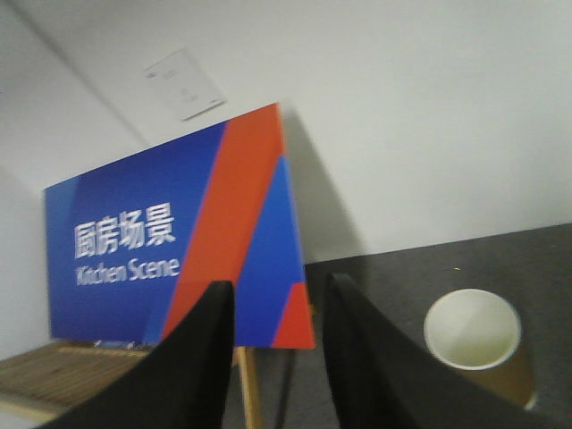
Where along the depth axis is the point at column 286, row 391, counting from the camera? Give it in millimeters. 663
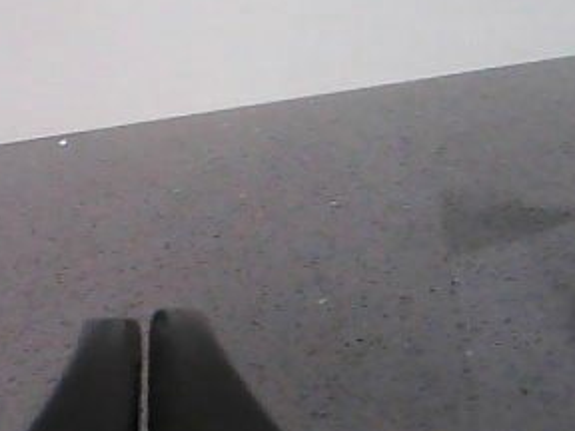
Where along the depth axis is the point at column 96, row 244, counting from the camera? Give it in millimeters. 478
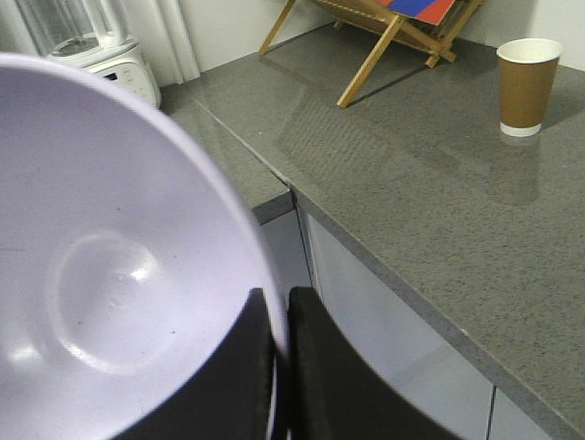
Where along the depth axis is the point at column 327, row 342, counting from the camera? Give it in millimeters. 89
